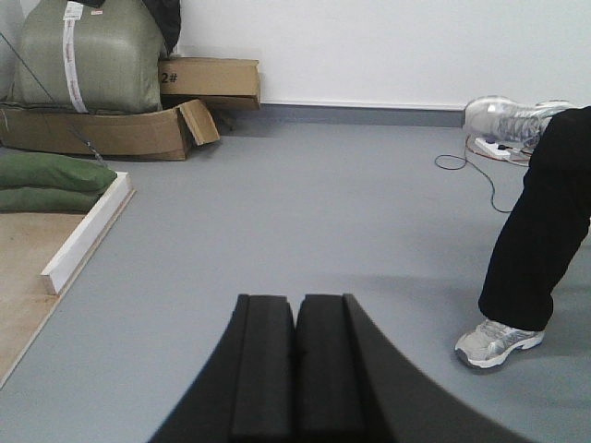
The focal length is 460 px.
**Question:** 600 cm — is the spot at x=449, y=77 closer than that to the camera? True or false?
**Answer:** True

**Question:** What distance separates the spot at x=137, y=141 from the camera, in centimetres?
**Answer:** It's about 210.2 cm away.

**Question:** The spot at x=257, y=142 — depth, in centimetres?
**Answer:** The camera is 239.6 cm from the spot at x=257, y=142.

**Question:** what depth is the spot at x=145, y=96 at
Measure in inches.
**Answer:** I'd say 79.5 in.

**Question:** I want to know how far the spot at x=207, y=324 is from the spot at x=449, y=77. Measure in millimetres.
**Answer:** approx 1881 mm

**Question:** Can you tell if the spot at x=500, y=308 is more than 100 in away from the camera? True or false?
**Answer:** False

